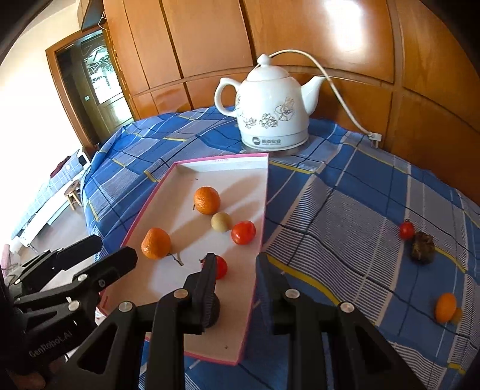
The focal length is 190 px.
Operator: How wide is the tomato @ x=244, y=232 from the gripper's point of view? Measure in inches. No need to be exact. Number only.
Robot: 1
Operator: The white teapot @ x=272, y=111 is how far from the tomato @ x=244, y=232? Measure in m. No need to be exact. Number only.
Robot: 0.21
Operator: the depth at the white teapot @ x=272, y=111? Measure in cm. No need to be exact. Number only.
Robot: 28
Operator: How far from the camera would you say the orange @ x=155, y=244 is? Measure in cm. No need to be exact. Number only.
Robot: 21
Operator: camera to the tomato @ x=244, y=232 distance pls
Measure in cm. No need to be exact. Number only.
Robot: 21
